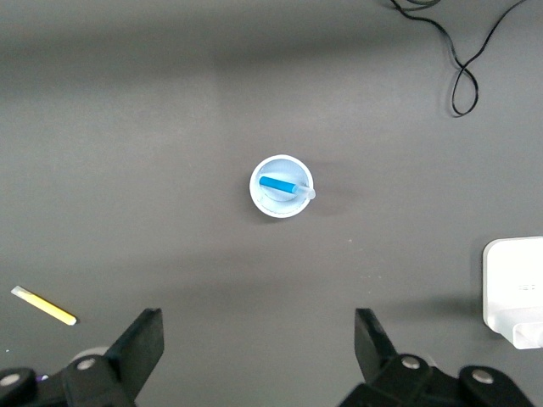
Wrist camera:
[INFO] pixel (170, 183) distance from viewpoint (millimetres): 586
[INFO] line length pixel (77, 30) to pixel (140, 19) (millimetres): 112
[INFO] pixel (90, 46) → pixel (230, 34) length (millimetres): 242
